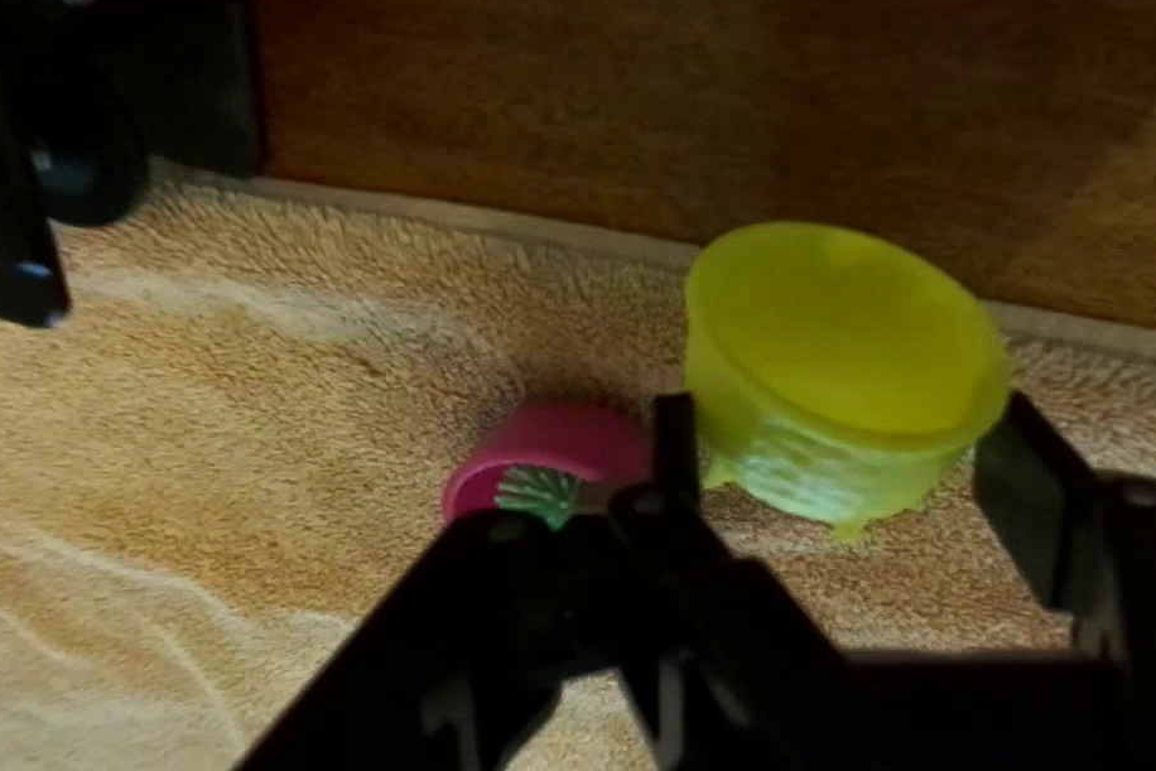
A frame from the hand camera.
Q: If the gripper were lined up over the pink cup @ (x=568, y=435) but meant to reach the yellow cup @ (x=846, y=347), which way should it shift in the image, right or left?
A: right
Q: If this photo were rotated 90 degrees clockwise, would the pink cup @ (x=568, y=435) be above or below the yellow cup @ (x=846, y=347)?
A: above
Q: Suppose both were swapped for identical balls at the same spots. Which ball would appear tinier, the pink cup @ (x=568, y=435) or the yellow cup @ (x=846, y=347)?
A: the pink cup
